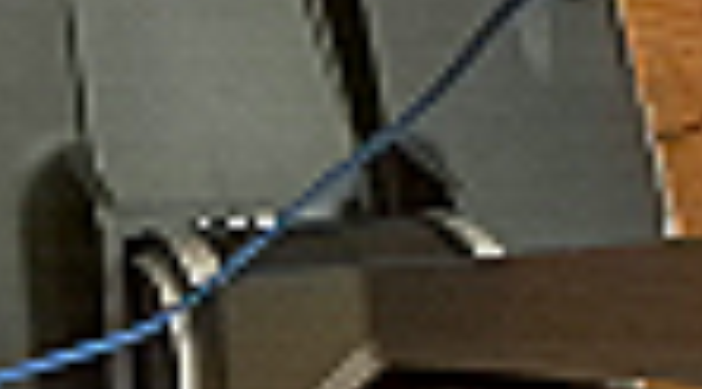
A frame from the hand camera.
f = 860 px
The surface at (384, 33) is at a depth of 54.5 cm.
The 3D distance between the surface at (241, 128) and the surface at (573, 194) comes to 24.3 cm.
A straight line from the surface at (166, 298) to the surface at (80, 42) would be 18.8 cm long.
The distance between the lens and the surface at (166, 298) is 34.8 cm.
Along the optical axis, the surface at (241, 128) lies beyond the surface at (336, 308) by 20.5 cm.
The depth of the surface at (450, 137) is 56.1 cm.
